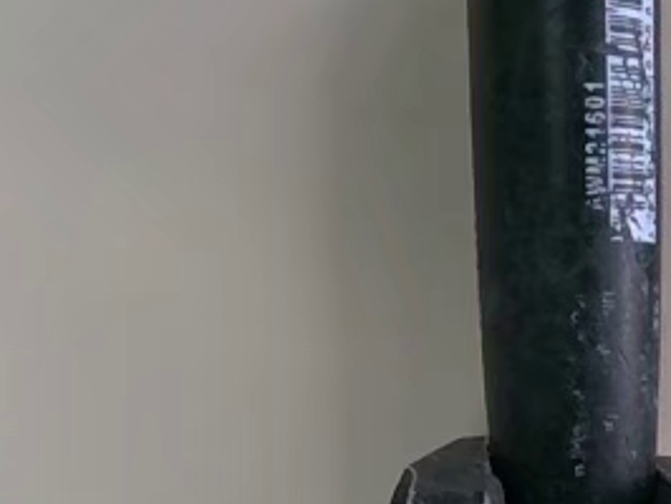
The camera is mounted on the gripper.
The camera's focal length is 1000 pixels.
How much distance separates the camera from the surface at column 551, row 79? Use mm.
88 mm
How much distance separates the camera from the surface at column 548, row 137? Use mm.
88 mm
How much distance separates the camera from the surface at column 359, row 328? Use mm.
111 mm
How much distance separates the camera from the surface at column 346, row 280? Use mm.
111 mm
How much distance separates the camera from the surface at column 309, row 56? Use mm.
113 mm
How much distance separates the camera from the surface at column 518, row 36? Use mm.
89 mm
